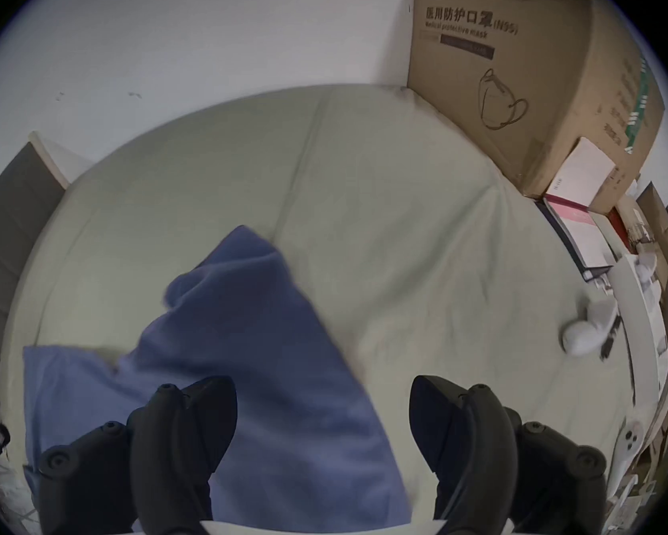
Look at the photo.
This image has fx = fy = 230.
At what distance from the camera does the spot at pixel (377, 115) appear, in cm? 41.4 cm
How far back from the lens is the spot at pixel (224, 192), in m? 0.278 m
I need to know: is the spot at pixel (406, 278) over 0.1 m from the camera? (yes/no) yes
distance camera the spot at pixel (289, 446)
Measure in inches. 5.5 in
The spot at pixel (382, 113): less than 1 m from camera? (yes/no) yes
